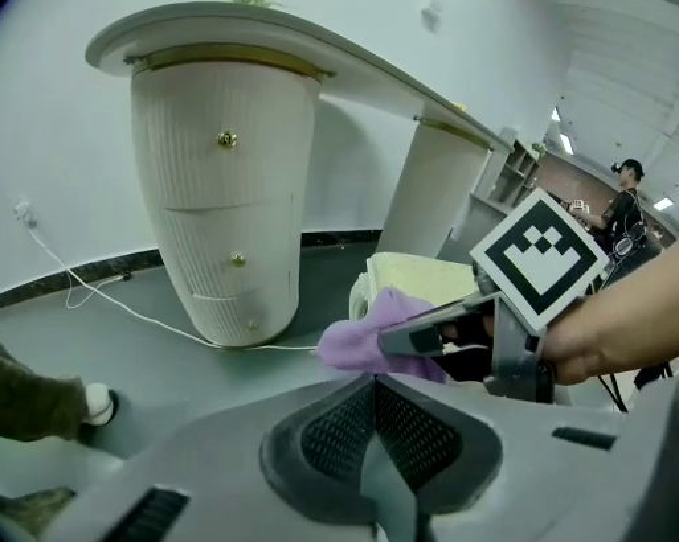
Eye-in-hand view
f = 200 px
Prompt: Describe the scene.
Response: A hand-held gripper with a black and white marker holds a purple cloth next to a pale yellow object. Behind it is a white desk or vanity with ribbed drawers and gold knobs, and a white cable runs across the floor to a wall outlet. A person in dark clothes and a cap stands in the background on the right.

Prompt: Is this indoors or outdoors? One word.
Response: Indoors

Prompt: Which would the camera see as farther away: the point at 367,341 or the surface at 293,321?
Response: The surface at 293,321

